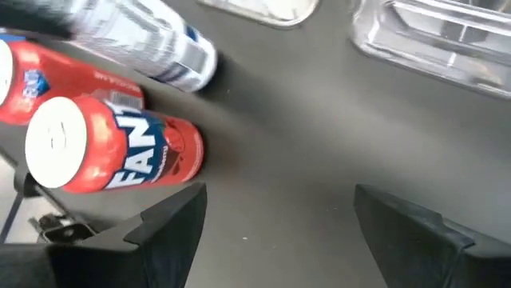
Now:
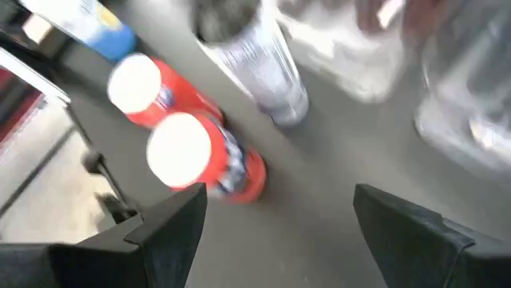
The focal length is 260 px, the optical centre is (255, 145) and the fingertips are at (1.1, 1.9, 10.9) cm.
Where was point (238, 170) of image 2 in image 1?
[157, 149]
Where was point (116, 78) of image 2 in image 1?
out of view
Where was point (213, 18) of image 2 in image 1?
out of view
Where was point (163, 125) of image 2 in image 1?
[34, 116]
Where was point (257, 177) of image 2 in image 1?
[191, 149]
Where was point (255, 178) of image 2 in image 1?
[189, 151]
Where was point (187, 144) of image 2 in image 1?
[65, 133]
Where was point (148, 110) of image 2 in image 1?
[9, 103]
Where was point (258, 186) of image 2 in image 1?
[196, 159]
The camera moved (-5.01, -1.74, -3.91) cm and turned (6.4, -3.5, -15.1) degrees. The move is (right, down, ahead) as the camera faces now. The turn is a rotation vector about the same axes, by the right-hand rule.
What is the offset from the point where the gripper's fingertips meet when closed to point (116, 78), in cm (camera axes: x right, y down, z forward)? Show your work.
In image 1: out of view, so can't triangulate
Estimated depth ≈ 25.8 cm
Right of the camera = (x - centre x) * depth / focal length = (116 - 255) * 25.8 / 260 = -13.8 cm
Down from the camera = (y - centre y) * depth / focal length = (78 - 145) * 25.8 / 260 = -6.6 cm
Offset = (right, down, depth) - fingertips = (-13.8, -6.6, 25.8) - (1.1, 1.9, 10.9) = (-14.9, -8.5, 14.9) cm
Would closing now pinch that exact spot? no
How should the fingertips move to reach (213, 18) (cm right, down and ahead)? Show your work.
In image 1: out of view, so can't triangulate
Estimated depth ≈ 18.5 cm
Right of the camera ≈ -3.0 cm
Down from the camera ≈ -9.2 cm
Offset = (right, down, depth) - fingertips = (-3.0, -9.2, 18.5) - (1.1, 1.9, 10.9) = (-4.1, -11.1, 7.6) cm
Would closing now pinch that exact spot? no
